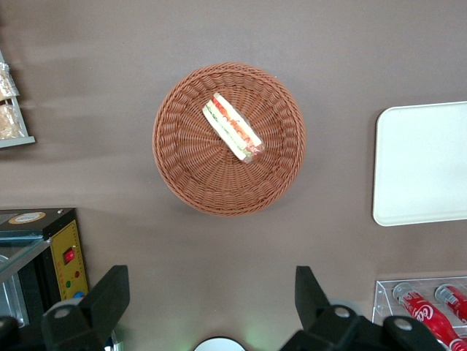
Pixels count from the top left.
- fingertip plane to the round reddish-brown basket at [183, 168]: 436 mm
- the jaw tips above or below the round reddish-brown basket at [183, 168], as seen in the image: Below
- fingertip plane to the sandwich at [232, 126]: 347 mm
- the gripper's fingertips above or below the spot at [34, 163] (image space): Below
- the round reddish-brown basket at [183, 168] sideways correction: Left 94 mm
